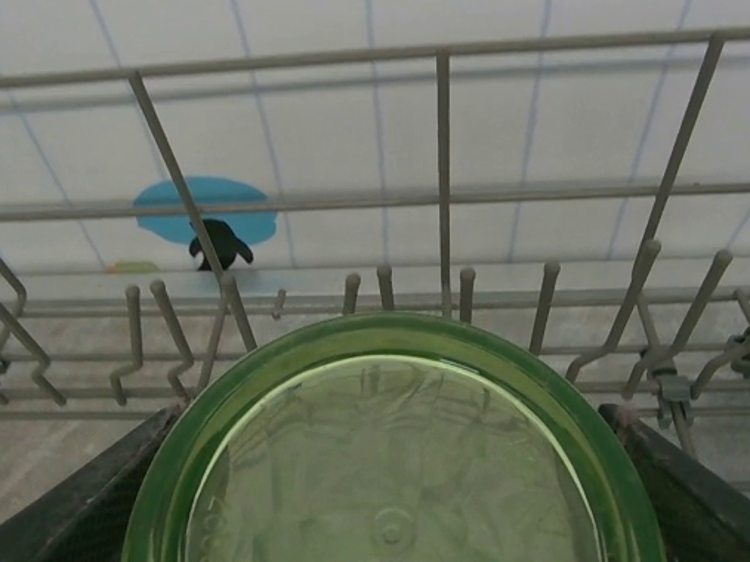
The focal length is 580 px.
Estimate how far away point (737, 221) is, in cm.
33.5
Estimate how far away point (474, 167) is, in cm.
31.8
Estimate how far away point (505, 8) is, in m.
0.26
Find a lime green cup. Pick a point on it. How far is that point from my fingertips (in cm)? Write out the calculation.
Where the fingertips would meet: at (390, 440), depth ≈ 9.5 cm
Lime green cup: at (395, 466), depth ≈ 8.3 cm
Forward = object depth − fingertip depth = 8.3 − 9.5 = -1.2 cm
Right of the fingertips ≈ 0.0 cm
Down from the fingertips ≈ -0.1 cm
Straight-line distance = √(forward² + right² + down²) = √((-1.2)² + 0.0² + (-0.1)²) = 1.2 cm
